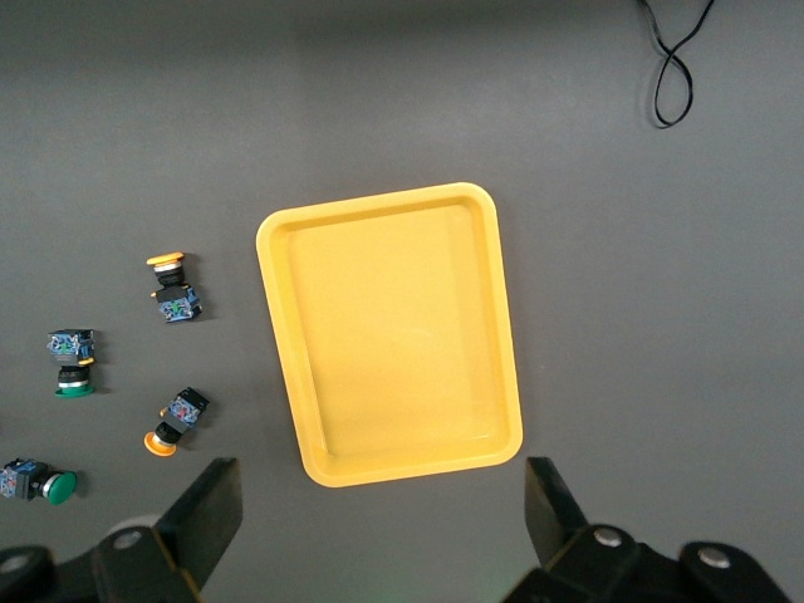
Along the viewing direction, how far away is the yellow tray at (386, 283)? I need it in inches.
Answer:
Maybe 22.3 in.
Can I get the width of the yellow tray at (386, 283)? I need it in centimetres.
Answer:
Close to 26.2 cm.
